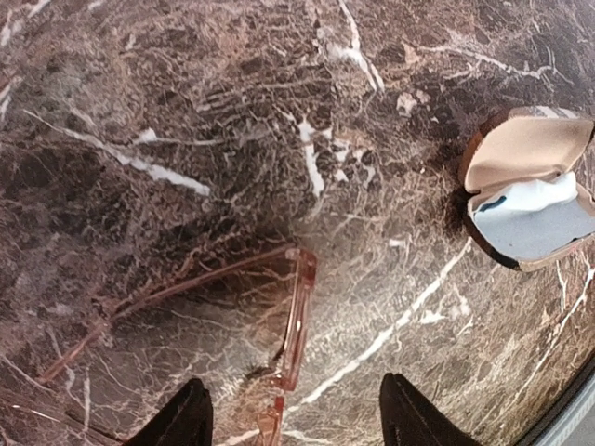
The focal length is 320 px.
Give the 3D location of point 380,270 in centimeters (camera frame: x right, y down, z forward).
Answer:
(5.0, 2.6, 16.9)

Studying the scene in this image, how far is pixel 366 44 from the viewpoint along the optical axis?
0.165 meters

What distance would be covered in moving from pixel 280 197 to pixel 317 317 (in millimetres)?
65

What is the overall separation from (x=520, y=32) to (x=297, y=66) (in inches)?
9.05

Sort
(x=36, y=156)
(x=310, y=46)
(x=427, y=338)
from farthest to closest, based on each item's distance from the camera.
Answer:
(x=427, y=338), (x=310, y=46), (x=36, y=156)

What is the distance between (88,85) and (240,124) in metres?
0.084

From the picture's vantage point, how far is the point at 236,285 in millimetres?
152

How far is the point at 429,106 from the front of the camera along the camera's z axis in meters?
0.175

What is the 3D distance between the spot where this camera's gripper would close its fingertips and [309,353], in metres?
0.071

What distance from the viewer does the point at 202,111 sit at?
0.479ft

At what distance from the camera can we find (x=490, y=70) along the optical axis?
0.189 m

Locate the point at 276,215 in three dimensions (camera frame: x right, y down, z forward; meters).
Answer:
(-0.006, -0.004, 0.156)

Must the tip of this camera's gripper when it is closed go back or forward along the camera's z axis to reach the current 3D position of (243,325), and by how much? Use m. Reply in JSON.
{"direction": "forward", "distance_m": 0.061}

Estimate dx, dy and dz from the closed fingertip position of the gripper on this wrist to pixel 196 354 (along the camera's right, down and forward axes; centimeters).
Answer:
(-4.9, 1.2, 5.5)

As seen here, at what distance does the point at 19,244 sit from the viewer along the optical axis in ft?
0.409

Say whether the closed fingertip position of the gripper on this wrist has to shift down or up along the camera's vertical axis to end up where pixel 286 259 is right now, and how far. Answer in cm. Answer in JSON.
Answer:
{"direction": "up", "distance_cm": 3.6}

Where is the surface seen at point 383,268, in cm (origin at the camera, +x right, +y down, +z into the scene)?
(5.2, 2.5, 17.0)

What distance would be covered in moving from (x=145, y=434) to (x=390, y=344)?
14.9 centimetres

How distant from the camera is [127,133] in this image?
5.42 inches

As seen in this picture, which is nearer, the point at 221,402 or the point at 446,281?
the point at 221,402

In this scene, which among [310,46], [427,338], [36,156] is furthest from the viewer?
[427,338]

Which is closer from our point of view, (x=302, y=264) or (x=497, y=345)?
(x=302, y=264)

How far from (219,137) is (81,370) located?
144mm

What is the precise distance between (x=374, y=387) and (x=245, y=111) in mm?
172

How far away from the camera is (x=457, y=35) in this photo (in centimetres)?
18.2

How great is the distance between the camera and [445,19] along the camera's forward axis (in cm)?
18.0
